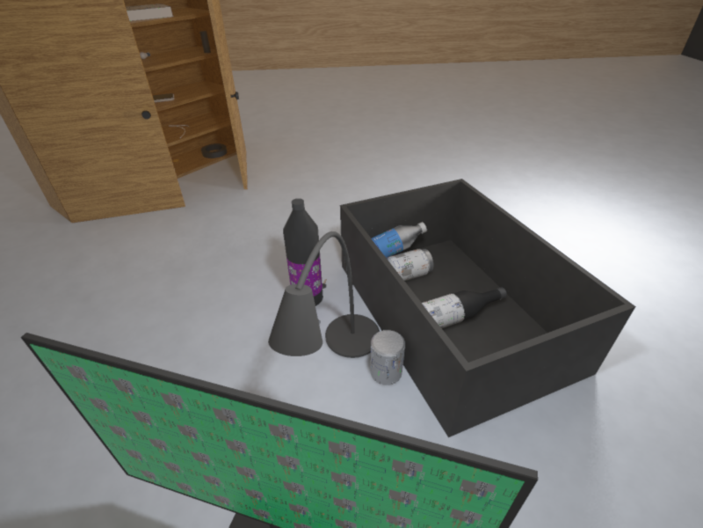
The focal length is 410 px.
* **the jar near (412, 263) vs pixel (402, 289) nearer:** Pixel (402, 289)
* **closer one (the can near (387, 357), the bottle near (301, 246)):** The can
* **pixel (461, 213) depth:** 127 centimetres
* **pixel (380, 319) camera distance:** 104 centimetres
* **farther from lens, pixel (177, 249) or pixel (677, 128):** Pixel (677, 128)
* **distance between pixel (461, 213) and the jar near (412, 263):** 25 centimetres
* **lens-to-pixel (55, 517) distance:** 72 centimetres
* **pixel (105, 196) depth value:** 145 centimetres
